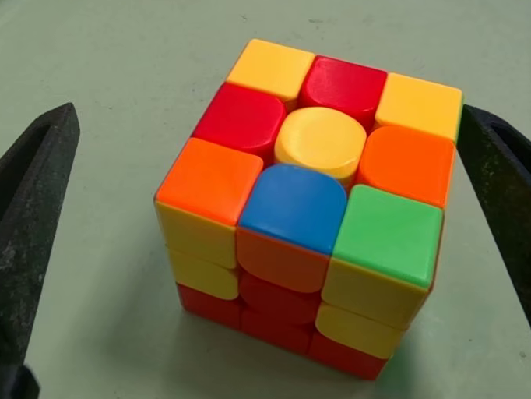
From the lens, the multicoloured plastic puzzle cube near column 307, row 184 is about 10cm away.
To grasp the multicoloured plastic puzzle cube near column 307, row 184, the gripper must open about 6cm.
